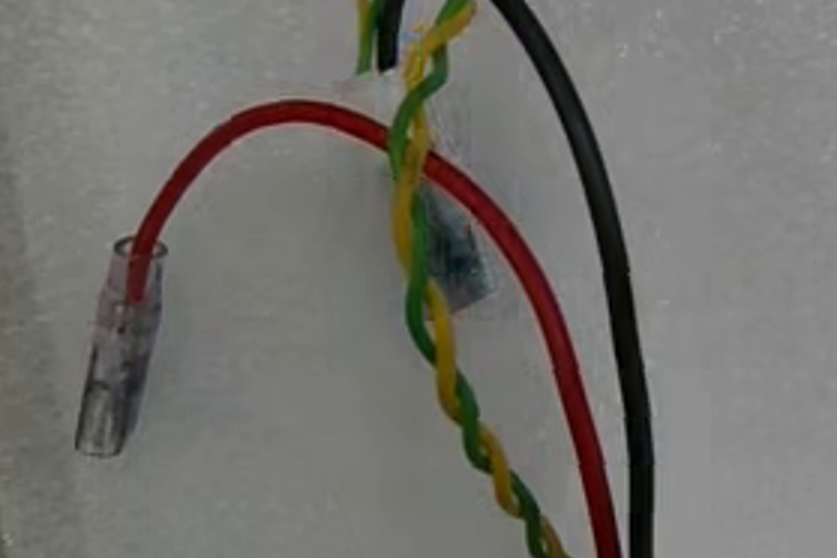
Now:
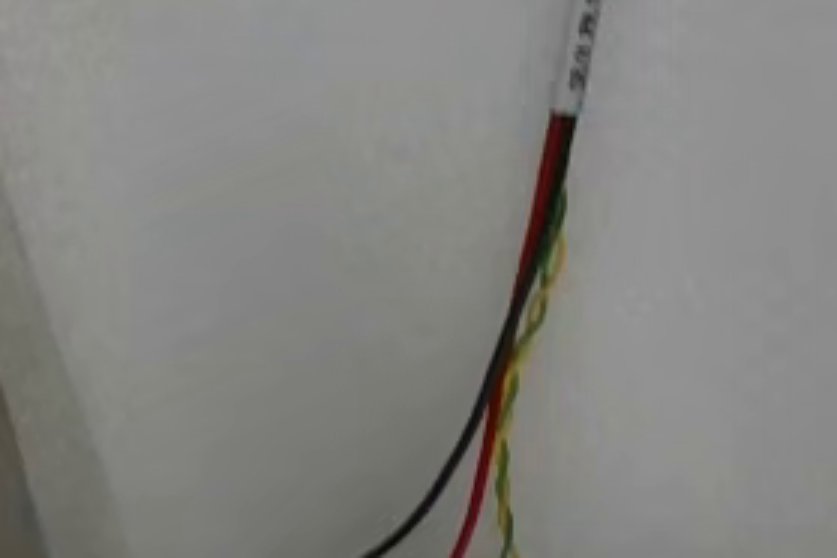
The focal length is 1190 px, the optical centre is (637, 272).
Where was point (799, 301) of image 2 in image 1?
out of view
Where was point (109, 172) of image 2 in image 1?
out of view
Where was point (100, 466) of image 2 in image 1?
out of view
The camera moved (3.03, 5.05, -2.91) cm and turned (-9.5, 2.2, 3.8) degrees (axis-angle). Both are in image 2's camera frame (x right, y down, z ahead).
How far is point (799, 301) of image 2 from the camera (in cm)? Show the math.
Match in image 1: out of view, so can't triangulate
Depth: about 18.6 cm
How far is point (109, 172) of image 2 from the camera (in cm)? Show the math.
Match in image 1: out of view, so can't triangulate
Depth: about 17.0 cm
